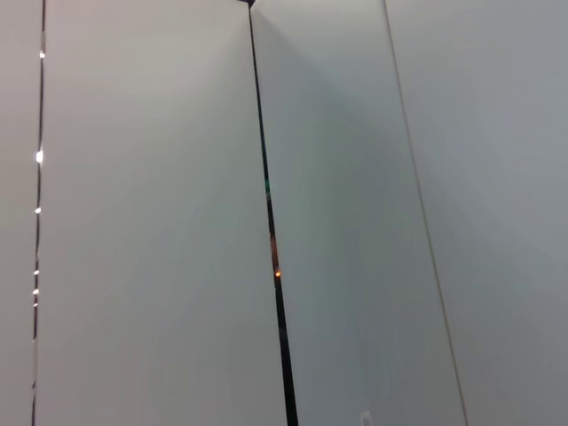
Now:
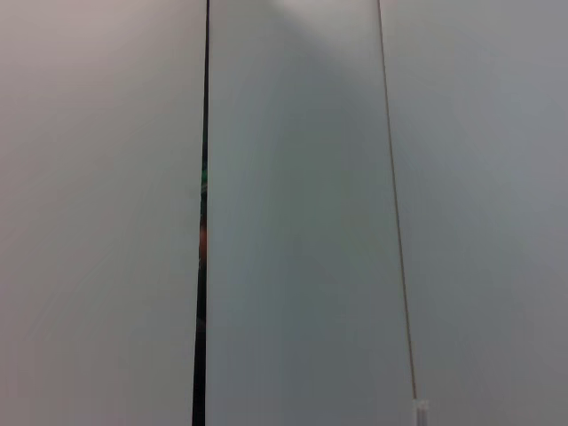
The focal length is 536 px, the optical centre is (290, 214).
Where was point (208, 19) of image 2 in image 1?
[253, 77]
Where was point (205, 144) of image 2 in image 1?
[266, 187]
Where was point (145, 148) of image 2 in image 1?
[217, 202]
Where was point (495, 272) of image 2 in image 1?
[511, 293]
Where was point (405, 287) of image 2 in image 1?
[443, 307]
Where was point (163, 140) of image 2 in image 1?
[231, 192]
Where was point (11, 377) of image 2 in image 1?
[140, 407]
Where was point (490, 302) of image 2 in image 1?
[510, 317]
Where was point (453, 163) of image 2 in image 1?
[468, 202]
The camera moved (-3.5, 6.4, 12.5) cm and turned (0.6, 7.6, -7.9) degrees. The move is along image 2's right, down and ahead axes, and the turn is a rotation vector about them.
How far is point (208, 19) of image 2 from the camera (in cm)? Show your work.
Same point in image 1: (253, 77)
Lens distortion: small
Corrected for the turn = (253, 77) rotated by (-0.6, -7.6, 7.9) degrees = (200, 72)
Disparity in y = 72 − 19 = 53 px
Pixels from centre = 72 − 214 = -142 px
Depth = (focal length × move down − pixels from centre × move ahead) / disparity = (536 × 6.4 − (-142) × 12.5) / 53 = (3430.4 − (-1775)) / 53 = 5205.4 / 53 = 98.2 cm
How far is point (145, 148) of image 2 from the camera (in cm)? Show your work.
Same point in image 1: (217, 202)
Lens distortion: small
Corrected for the turn = (217, 202) rotated by (-0.6, -7.6, 7.9) degrees = (145, 192)
Disparity in y = 192 − 148 = 44 px
Pixels from centre = 192 − 214 = -22 px
Depth = (focal length × move down − pixels from centre × move ahead) / disparity = (536 × 6.4 − (-22) × 12.5) / 44 = (3430.4 − (-275)) / 44 = 3705.4 / 44 = 84.2 cm
